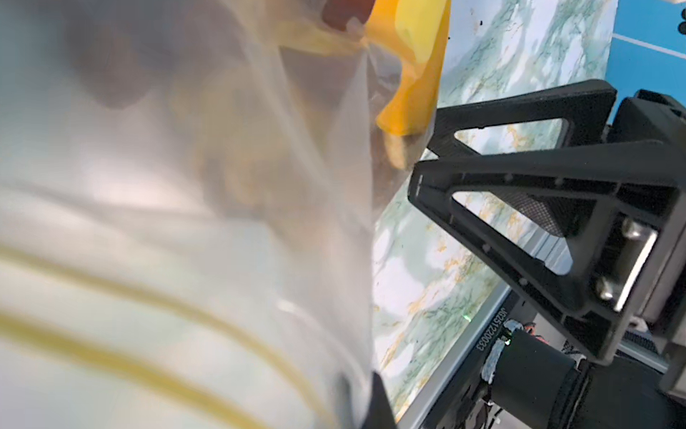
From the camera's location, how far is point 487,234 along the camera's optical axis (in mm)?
173

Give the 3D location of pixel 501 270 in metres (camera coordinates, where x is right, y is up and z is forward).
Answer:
(0.056, -0.017, 0.174)

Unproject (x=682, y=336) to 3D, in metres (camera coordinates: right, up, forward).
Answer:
(0.101, -0.033, 0.151)

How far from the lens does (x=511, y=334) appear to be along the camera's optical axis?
447mm

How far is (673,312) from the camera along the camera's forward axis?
0.501ft

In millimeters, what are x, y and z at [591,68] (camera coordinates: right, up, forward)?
(246, 137, 460)

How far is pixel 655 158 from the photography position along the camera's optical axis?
0.14m

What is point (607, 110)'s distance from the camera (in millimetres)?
196

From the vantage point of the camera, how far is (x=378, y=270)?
0.26 m

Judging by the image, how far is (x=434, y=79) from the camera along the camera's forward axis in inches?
6.12

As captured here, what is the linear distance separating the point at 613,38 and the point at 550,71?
9.32 inches

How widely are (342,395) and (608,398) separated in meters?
0.37

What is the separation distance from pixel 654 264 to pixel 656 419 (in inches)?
11.44

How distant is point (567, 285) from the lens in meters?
0.17

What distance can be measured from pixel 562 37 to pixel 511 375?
26.3cm

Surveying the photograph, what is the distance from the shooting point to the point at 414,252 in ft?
0.95
